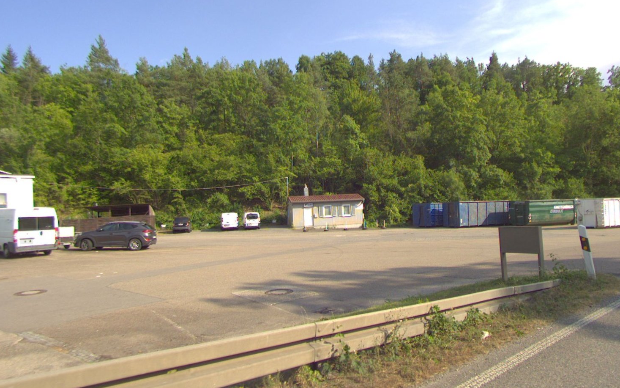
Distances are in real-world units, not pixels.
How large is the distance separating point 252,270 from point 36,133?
4677 cm

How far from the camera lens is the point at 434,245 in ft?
71.1

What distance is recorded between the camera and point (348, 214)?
4852 centimetres

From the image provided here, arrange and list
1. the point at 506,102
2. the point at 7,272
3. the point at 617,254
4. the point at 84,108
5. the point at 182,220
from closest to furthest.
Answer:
the point at 617,254, the point at 7,272, the point at 182,220, the point at 84,108, the point at 506,102

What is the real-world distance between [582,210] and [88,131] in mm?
54590

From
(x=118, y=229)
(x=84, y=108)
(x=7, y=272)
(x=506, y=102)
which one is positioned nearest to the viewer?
(x=7, y=272)

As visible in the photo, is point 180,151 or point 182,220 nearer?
point 182,220

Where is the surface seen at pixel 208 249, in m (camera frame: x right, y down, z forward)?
(-5.59, 2.95, 23.09)

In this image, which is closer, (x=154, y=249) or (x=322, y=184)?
(x=154, y=249)

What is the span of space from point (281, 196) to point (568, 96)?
44.1 meters

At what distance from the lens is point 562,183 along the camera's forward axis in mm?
57515

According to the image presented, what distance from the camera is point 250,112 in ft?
229

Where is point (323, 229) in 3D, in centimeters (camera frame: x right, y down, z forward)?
(145, 359, 4385)

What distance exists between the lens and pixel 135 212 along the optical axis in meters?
50.2

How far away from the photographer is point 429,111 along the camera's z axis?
65.5 m

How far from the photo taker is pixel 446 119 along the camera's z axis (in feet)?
204

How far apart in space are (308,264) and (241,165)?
1545 inches

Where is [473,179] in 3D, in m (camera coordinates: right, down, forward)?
(22.90, -2.01, 58.94)

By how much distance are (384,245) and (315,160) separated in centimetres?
3474

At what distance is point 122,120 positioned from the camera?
196ft

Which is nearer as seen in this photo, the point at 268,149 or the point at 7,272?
the point at 7,272

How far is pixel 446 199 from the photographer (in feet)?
165

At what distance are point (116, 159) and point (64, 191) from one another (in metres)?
6.78
